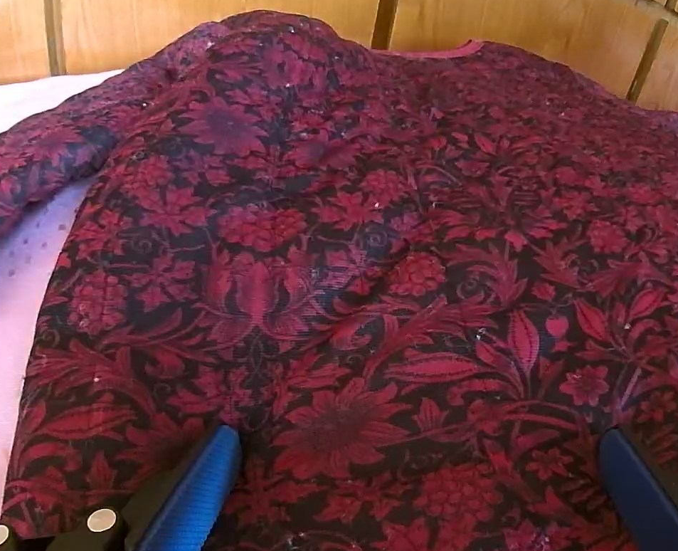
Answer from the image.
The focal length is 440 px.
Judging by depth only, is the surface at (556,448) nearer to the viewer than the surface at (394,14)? yes
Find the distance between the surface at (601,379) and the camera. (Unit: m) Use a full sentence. The photo places the surface at (601,379) at a depth of 0.107 m.
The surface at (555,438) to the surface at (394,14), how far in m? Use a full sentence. From the surface at (555,438) to the surface at (394,14) it is 0.422 m.
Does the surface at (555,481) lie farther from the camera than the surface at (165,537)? yes
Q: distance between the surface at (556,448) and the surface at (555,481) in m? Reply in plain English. Straight-line distance, the surface at (556,448) to the surface at (555,481): 0.010 m.
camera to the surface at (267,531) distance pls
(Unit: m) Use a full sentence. In camera coordinates, the surface at (267,531) has a depth of 0.085 m.
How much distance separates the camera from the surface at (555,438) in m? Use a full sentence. The distance between the lens and the surface at (555,438) is 0.096 m.
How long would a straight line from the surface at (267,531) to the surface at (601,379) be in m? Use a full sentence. In the real scene, the surface at (267,531) and the surface at (601,379) are separated by 0.099 m, point to point.
